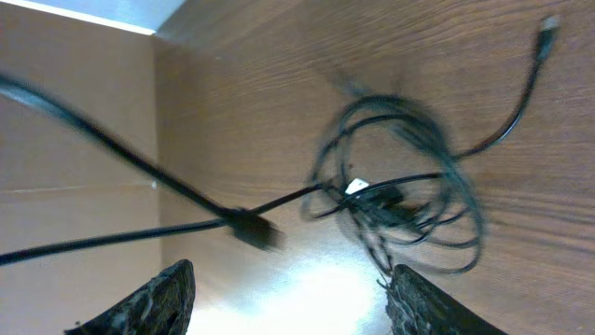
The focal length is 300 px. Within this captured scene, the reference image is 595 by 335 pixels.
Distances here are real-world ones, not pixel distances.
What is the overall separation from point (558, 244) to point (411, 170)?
12.0 centimetres

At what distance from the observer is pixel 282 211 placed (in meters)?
0.443

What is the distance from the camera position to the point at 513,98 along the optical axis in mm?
230

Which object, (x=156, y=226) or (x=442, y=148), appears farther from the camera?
(x=156, y=226)

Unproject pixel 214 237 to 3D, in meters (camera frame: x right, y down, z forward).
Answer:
(-0.168, 0.141, 0.609)

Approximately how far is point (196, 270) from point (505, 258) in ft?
2.020

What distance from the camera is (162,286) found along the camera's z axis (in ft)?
0.239

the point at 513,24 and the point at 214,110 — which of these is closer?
the point at 513,24

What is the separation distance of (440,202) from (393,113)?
0.097 m

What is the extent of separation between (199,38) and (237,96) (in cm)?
20.6

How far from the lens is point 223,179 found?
570 millimetres

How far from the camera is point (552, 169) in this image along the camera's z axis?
0.214m

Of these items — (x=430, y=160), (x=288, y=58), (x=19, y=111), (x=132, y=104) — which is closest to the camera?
(x=430, y=160)

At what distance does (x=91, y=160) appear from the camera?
757mm

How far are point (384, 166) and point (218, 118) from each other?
0.368 m

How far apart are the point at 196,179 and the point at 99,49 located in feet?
1.463

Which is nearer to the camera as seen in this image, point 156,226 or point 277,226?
point 277,226

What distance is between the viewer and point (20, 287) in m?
0.675

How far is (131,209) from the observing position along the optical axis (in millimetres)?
818

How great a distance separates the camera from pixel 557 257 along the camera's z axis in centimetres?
21.4

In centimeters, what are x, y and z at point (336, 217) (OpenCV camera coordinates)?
(4.7, 6.1, 36.6)

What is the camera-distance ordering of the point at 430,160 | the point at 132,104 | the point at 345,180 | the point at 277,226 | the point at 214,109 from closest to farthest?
the point at 430,160
the point at 345,180
the point at 277,226
the point at 214,109
the point at 132,104

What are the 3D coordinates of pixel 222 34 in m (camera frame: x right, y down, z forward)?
(-0.139, -0.246, 0.557)
